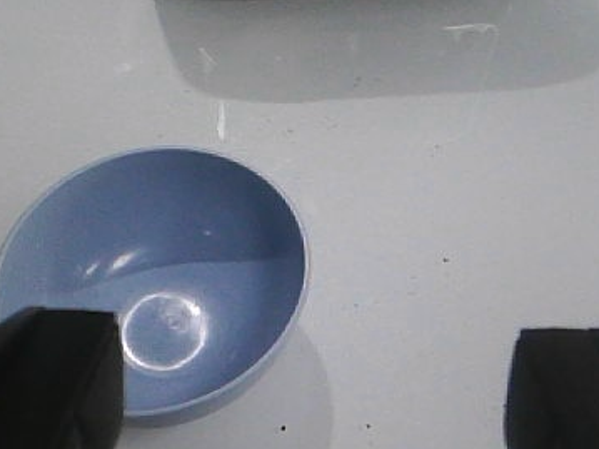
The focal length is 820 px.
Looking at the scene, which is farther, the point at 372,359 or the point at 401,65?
the point at 401,65

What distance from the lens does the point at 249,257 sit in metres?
0.414

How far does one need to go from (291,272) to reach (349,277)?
4.7cm

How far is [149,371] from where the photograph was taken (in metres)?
0.388

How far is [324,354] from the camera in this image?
1.290 feet

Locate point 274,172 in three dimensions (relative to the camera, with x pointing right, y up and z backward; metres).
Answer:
(-0.014, 0.029, -0.458)

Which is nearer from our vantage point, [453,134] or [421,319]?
[421,319]

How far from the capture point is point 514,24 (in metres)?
0.521

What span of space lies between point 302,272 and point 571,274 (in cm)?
14.6

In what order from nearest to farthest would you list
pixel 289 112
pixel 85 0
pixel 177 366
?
pixel 177 366
pixel 289 112
pixel 85 0

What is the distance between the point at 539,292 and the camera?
1.335 feet

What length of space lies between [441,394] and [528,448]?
0.283 m

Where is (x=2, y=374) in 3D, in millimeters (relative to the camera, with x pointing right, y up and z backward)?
(-34, -17, -97)

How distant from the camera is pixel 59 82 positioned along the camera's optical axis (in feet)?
1.651

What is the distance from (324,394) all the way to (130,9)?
0.299m

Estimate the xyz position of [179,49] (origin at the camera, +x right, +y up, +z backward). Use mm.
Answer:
(-76, 111, -517)

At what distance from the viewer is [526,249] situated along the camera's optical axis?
42.2cm

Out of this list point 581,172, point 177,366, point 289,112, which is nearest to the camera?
point 177,366

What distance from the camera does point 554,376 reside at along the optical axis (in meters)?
0.099

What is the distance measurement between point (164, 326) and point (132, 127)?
13.6cm

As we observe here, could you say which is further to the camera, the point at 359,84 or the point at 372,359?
the point at 359,84

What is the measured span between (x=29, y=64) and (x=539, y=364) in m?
0.472

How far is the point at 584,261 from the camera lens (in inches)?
16.39
